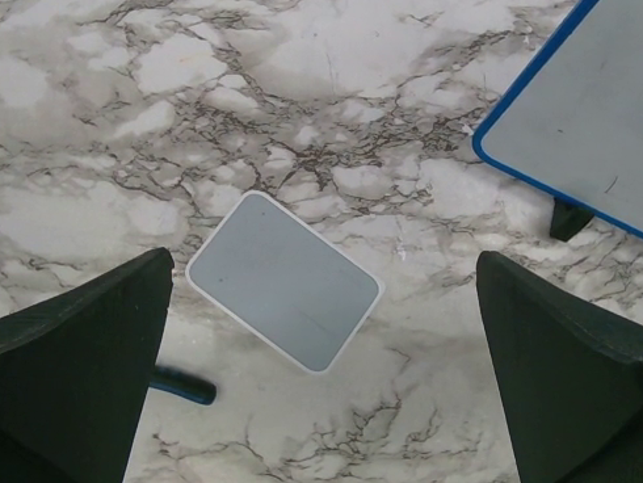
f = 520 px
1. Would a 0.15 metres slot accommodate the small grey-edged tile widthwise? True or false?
true
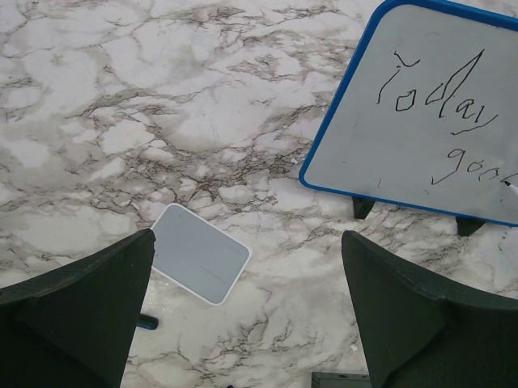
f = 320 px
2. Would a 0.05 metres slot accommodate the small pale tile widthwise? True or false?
false
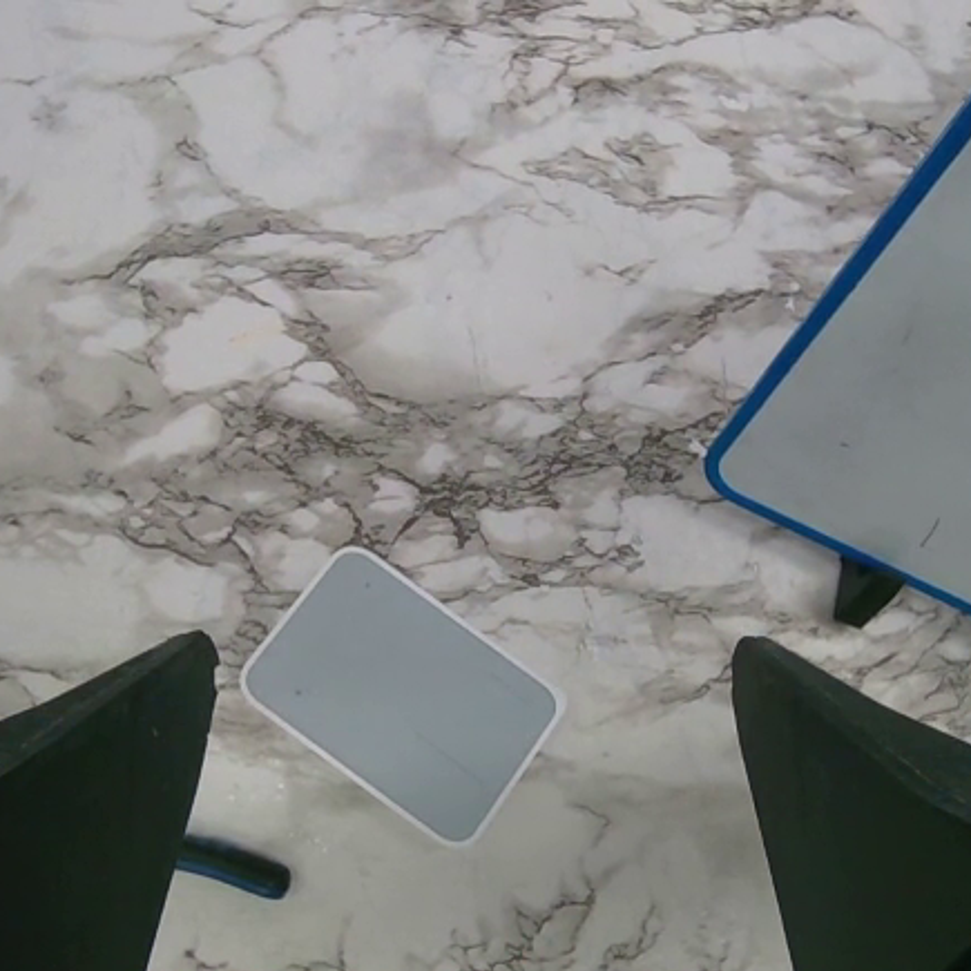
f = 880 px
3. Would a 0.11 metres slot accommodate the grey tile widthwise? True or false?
true
